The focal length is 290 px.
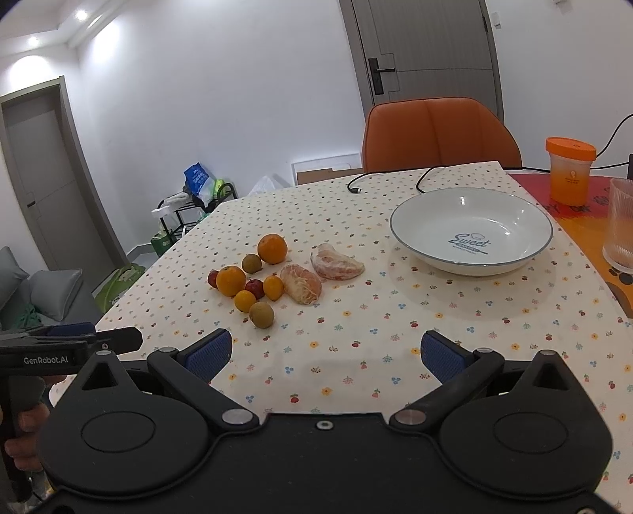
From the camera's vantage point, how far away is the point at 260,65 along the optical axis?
1.510m

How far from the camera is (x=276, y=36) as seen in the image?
139.2 centimetres

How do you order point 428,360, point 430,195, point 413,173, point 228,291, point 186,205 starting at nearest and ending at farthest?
point 428,360
point 228,291
point 430,195
point 413,173
point 186,205

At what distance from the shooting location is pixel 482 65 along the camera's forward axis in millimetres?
1270

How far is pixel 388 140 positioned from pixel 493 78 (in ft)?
4.233

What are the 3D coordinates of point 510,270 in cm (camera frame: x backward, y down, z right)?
(-25.4, 0.8, 18.4)

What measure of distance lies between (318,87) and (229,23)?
30.37 inches

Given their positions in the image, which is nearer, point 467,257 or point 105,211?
point 467,257

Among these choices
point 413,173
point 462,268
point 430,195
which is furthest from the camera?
point 413,173

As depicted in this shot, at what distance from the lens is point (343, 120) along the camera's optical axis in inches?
65.09

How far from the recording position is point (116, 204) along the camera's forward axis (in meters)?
2.250

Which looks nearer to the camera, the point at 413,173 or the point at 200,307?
the point at 200,307

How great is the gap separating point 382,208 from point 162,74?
82.91 inches

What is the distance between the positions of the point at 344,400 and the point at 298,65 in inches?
72.04

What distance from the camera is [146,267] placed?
221.7 centimetres

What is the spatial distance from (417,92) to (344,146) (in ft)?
1.890

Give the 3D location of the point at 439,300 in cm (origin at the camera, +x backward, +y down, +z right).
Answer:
(-27.3, 3.8, 11.1)

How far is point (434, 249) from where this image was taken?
34.0 centimetres

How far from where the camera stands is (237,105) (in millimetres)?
1679

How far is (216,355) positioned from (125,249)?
296.2cm

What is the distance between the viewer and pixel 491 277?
281 mm

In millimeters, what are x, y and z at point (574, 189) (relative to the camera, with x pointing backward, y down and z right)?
(-353, -121, 417)

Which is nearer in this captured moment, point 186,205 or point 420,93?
point 420,93
